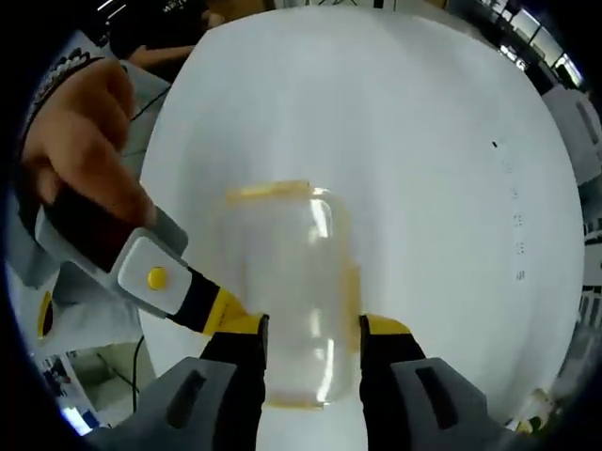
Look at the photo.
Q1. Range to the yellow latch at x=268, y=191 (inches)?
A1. About 8.3 inches.

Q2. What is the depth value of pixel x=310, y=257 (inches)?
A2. About 7.8 inches.

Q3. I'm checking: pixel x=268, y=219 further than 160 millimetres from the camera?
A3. Yep.

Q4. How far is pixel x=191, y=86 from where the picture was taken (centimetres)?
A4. About 25.3 centimetres.

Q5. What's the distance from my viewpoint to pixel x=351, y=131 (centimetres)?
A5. About 21.1 centimetres.

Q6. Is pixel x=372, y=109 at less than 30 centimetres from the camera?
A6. Yep.

